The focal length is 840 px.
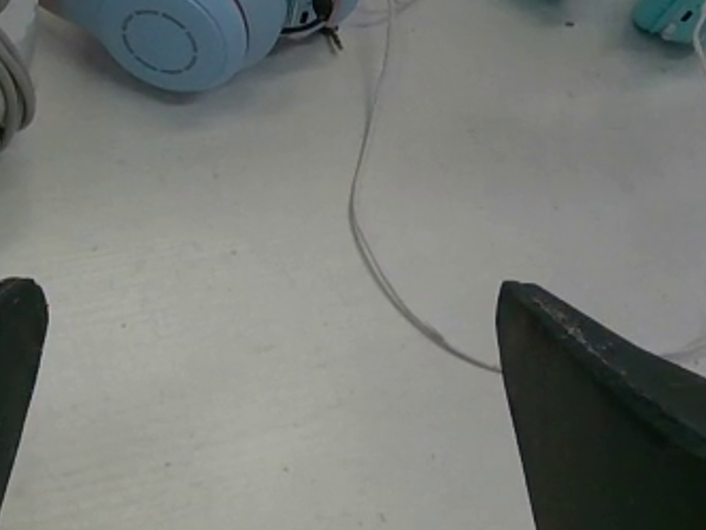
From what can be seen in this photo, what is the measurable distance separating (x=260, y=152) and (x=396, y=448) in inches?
5.67

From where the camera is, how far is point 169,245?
34.4 centimetres

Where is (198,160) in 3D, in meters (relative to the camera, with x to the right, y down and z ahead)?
(-0.069, -0.047, 0.367)

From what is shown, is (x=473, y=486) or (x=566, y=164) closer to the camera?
(x=473, y=486)

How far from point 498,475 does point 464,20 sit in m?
0.255

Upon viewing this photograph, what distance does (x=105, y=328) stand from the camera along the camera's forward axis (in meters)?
0.318

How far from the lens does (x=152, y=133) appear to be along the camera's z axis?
36.4cm

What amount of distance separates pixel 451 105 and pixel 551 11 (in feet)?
0.385

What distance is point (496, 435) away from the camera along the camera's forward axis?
1.177 ft

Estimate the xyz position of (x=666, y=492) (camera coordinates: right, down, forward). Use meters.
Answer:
(0.031, 0.022, 0.086)

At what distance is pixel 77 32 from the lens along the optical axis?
1.226ft

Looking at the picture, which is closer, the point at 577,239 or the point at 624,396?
the point at 624,396

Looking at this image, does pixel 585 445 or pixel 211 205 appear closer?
pixel 585 445

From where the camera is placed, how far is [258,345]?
1.110 feet

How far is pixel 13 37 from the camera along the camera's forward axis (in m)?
0.289

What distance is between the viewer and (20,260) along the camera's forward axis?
318mm

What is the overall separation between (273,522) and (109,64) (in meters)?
0.213

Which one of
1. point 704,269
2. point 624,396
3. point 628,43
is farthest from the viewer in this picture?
point 628,43

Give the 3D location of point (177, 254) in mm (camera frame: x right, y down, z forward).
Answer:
(-73, -5, 343)

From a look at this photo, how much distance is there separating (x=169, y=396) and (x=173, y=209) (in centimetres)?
8.2

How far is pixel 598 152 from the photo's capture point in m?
0.460

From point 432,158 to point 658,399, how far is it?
32.9 cm

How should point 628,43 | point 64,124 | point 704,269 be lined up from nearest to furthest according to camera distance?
point 64,124, point 704,269, point 628,43
